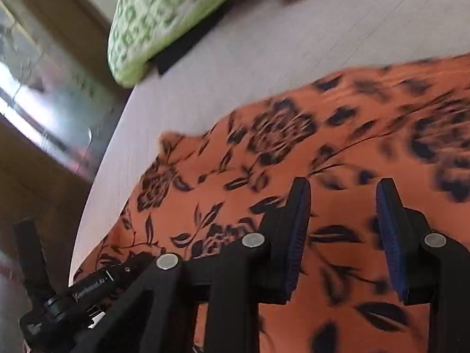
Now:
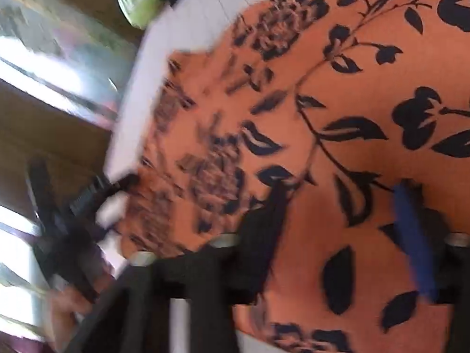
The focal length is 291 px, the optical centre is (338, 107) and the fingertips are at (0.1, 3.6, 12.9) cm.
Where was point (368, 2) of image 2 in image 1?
[353, 127]
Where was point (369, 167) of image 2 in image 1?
[349, 263]
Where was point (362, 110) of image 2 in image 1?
[345, 220]
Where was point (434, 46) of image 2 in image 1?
[403, 173]
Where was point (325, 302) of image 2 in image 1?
out of view
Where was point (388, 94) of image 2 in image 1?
[366, 208]
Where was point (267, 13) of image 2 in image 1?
[262, 118]
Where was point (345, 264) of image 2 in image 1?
[329, 334]
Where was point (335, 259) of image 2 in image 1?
[321, 330]
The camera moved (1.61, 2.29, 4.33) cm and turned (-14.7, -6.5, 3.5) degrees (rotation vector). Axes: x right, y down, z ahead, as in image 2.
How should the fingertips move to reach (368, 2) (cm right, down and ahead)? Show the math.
In image 1: (353, 127)
Lens distortion: too large to triangulate
Depth by eye ≈ 17.9 cm
Right of the camera ≈ 2.0 cm
Down from the camera ≈ -6.8 cm
Offset = (right, down, depth) − fingertips = (2.0, -6.8, 17.9) − (0.1, 3.6, 12.9) = (1.9, -10.4, 5.0) cm
Between the fingers? no
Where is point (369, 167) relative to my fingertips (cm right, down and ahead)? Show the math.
In image 1: (349, 263)
Lens distortion: too large to triangulate
Depth by eye ≈ 12.9 cm
Right of the camera = (x − centre x) × depth / focal length = (369 − 338) × 12.9 / 291 = 1.4 cm
Down from the camera = (y − centre y) × depth / focal length = (167 − 107) × 12.9 / 291 = 2.7 cm
Offset = (right, down, depth) − fingertips = (1.4, 2.7, 12.9) − (0.1, 3.6, 12.9) = (1.3, -0.9, 0.0) cm
Between the fingers? yes
